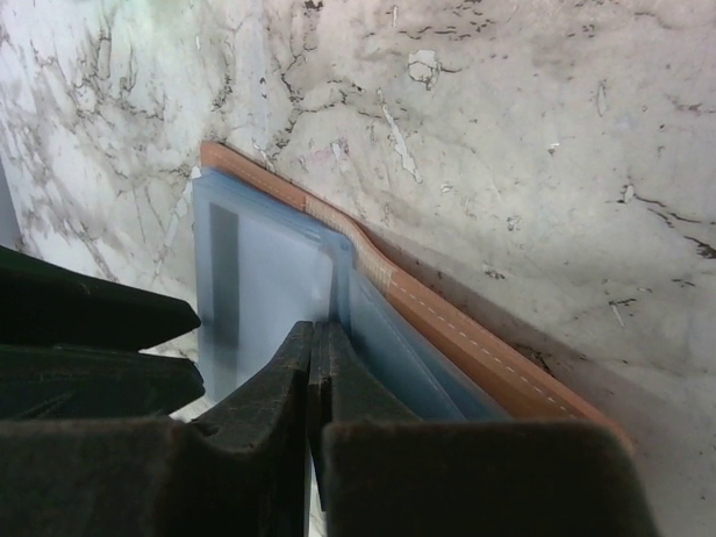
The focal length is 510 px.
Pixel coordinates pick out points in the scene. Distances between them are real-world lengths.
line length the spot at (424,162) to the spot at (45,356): 11.4 centimeters
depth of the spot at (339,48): 12.2 centimeters
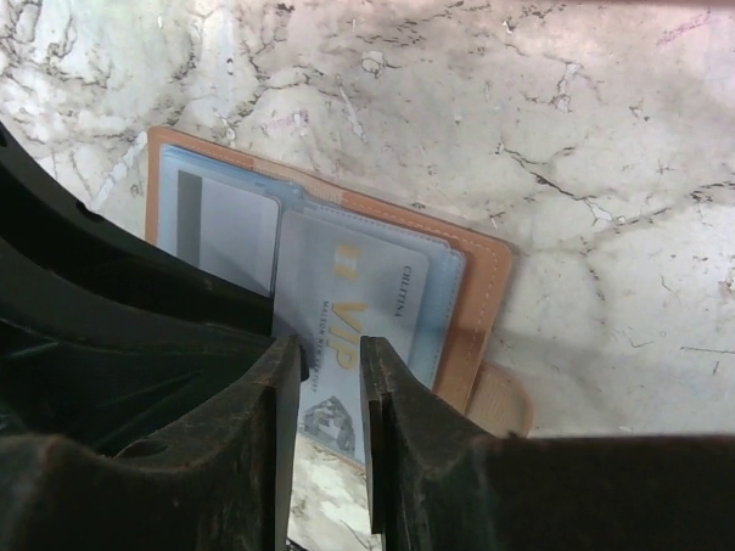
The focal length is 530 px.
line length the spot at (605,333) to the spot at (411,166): 7.6 centimeters
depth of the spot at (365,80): 16.7 centimeters
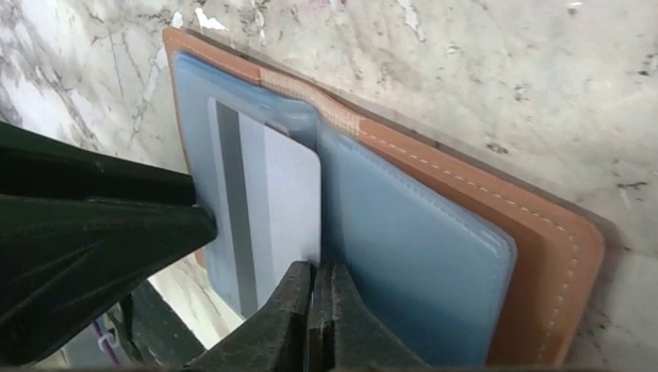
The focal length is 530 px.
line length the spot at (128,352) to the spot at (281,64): 36.2 centimeters
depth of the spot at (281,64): 15.0 centimeters
